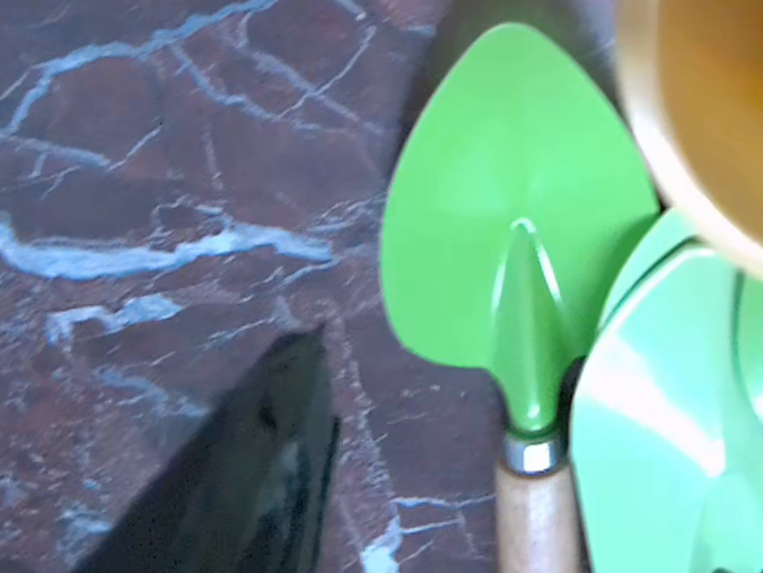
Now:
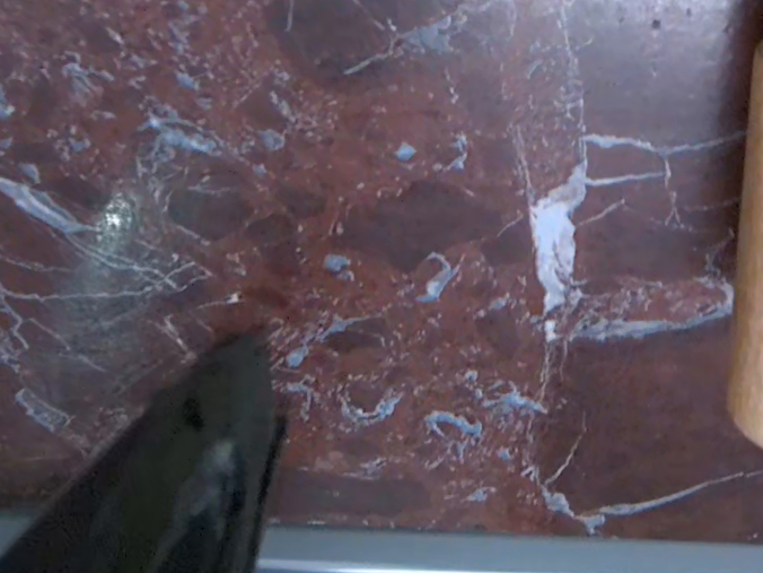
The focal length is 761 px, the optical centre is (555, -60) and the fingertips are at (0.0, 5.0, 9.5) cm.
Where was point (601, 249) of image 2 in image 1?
out of view
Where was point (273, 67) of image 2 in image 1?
[153, 470]
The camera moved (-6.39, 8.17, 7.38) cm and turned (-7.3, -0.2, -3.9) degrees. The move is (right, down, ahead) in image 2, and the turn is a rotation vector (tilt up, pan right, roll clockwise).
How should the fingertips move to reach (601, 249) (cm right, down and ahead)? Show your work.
In image 1: out of view, so can't triangulate
Depth ≈ 18.6 cm
Right of the camera ≈ 1.1 cm
Down from the camera ≈ 7.1 cm
From the fingertips = (right, down, depth) - fingertips = (1.1, 7.1, 18.6) - (0.0, 5.0, 9.5) = (1.1, 2.1, 9.1) cm
Is that point where the fingertips would close? no
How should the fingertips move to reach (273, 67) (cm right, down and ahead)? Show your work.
In image 1: (153, 470)
Lens distortion: small, but non-square pixels can throw off triangulation
Depth ≈ 16.4 cm
Right of the camera = (x - centre x) × depth / focal length = (273 - 555) × 16.4 / 761 = -6.1 cm
Down from the camera = (y - centre y) × depth / focal length = (67 - (-60)) × 16.4 / 761 = 2.7 cm
From the fingertips = (right, down, depth) - fingertips = (-6.1, 2.7, 16.4) - (0.0, 5.0, 9.5) = (-6.1, -2.3, 6.9) cm
Is that point where the fingertips would close? no
